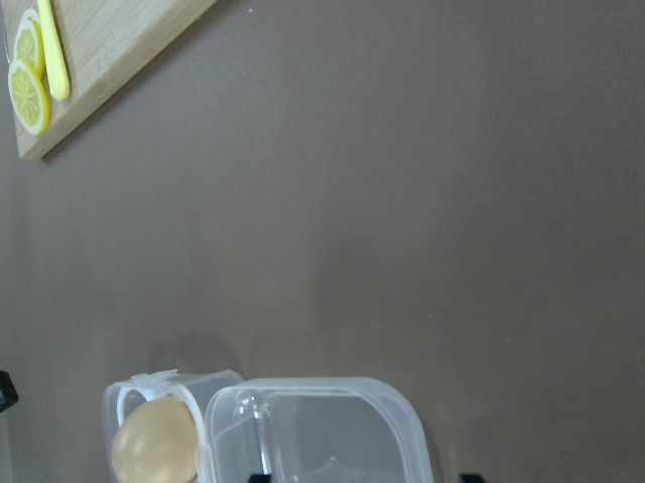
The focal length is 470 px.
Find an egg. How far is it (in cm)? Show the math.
Location: (155, 442)
Endpoints: (114, 439), (197, 439)
Size in the image = 197 - 114 = 83 px
Real size: about 3.8 cm
Depth = focal length * real size / size in the image = 470 * 3.8 / 83 = 21.5 cm
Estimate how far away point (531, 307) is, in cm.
14.8
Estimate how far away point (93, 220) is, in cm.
36.1
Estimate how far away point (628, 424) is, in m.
0.132
